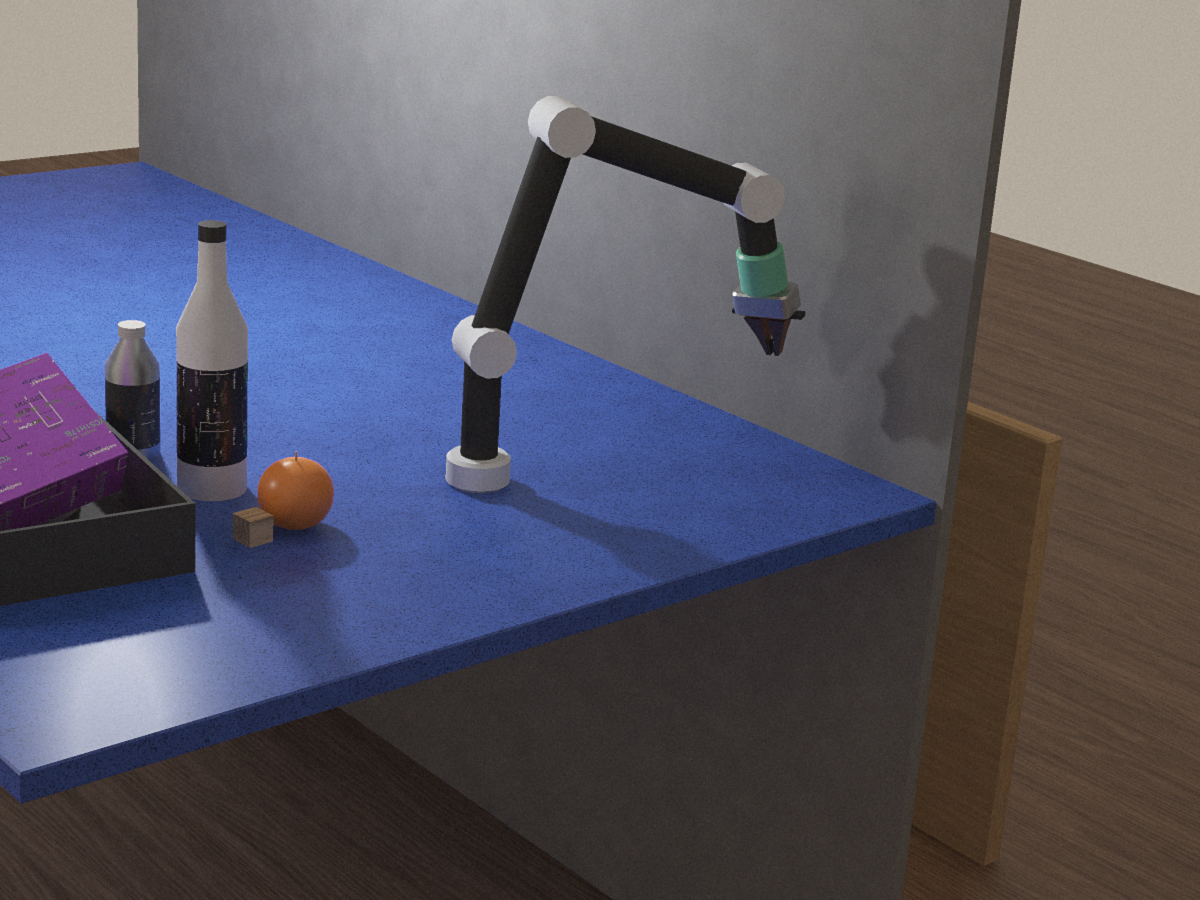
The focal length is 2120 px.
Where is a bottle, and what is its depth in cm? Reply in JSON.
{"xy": [212, 379], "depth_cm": 226.3}
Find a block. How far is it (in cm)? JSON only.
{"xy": [252, 527], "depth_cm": 219.4}
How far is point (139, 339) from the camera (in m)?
2.376
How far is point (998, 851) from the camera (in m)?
3.236
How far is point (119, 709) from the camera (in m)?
1.856
